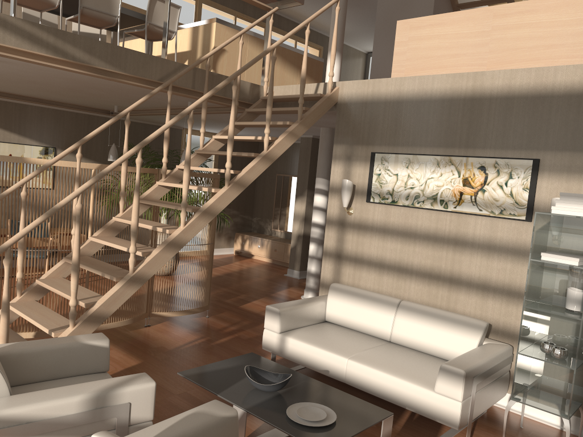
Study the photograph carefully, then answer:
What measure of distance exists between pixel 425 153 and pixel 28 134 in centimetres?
573

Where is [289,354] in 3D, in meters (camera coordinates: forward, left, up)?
(4.12, 0.02, -1.11)

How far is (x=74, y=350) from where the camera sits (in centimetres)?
300

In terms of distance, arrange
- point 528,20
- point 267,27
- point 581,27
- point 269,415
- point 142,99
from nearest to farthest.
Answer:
1. point 269,415
2. point 581,27
3. point 528,20
4. point 142,99
5. point 267,27

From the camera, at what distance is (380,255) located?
484 centimetres

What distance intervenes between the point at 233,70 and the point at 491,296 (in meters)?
4.44

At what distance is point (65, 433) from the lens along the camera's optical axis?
232 cm

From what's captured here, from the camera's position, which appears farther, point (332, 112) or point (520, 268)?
point (332, 112)

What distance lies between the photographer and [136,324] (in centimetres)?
529

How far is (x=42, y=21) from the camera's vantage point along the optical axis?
6155 mm

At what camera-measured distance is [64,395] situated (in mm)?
2331

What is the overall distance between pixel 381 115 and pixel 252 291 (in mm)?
3493

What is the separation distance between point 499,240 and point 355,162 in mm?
1586

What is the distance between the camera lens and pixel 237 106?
5419 millimetres

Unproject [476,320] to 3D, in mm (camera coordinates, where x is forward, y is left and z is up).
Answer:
(3821, -1398, -769)

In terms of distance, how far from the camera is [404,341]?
4.10 m

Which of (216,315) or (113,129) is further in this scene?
(113,129)

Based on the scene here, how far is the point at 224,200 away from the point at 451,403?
2294 mm

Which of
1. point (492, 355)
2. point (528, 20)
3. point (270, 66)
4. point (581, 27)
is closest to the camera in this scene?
point (492, 355)

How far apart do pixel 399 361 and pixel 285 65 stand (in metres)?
5.11

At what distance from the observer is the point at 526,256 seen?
13.0 feet

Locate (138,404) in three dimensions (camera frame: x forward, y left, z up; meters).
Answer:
(2.52, 0.77, -0.93)
